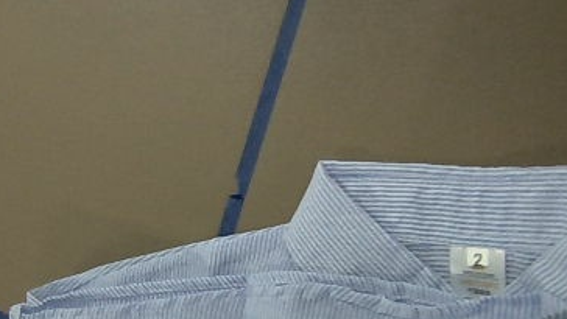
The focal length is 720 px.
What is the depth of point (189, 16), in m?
0.40
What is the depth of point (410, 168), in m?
0.34
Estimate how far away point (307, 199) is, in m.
0.35
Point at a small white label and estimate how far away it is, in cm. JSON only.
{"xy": [477, 266], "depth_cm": 31.8}
